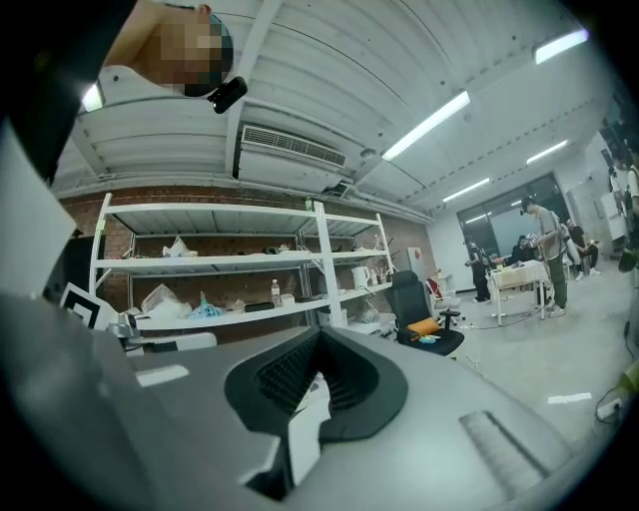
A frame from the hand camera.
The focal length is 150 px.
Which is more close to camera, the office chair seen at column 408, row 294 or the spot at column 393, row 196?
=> office chair seen at column 408, row 294
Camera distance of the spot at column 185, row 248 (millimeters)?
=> 1049
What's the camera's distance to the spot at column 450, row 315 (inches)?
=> 44.9
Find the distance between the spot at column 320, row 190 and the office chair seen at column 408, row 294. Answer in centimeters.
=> 185.0
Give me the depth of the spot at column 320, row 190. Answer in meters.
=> 2.194
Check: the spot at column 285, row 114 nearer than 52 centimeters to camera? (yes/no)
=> No.
